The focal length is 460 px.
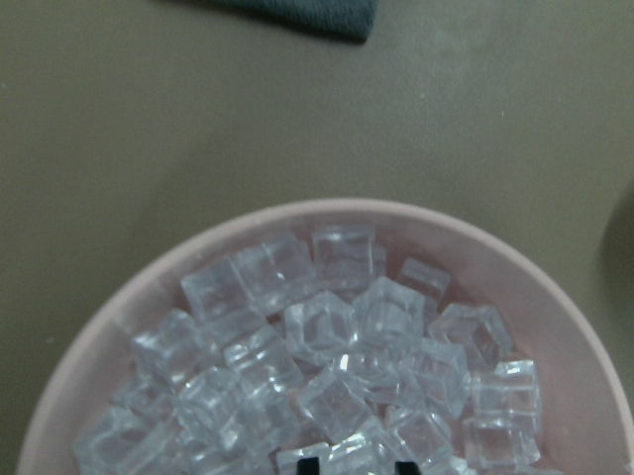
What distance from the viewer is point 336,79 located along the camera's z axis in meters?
0.243

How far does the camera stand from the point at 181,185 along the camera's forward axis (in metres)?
0.234

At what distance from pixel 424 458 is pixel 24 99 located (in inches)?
9.84

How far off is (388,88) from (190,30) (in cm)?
10.7

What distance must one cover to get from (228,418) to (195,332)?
3.5 cm

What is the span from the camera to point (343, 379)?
188mm

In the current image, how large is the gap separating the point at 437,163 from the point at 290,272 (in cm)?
12.2

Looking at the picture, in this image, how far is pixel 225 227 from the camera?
0.137m

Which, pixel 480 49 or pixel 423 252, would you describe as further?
pixel 480 49

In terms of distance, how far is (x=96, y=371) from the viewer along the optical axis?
0.149m

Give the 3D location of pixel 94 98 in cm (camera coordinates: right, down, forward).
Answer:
(-11.2, -6.9, 22.8)

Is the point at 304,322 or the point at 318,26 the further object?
the point at 318,26

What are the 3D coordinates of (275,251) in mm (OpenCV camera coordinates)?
(-15, 6, 165)

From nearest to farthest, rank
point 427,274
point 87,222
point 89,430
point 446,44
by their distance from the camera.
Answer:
point 89,430
point 427,274
point 87,222
point 446,44

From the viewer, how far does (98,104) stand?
9.00 inches

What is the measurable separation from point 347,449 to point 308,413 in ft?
0.071

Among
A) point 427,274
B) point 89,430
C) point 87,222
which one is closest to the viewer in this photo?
point 89,430

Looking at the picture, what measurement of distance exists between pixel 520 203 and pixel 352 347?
0.141 meters

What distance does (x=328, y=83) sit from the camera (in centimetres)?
24.3

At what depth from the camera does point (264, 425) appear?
0.613 feet

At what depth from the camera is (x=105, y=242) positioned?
22.9cm

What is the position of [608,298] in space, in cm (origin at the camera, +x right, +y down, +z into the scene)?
(16.7, 3.6, 26.3)

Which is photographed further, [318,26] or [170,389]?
[318,26]
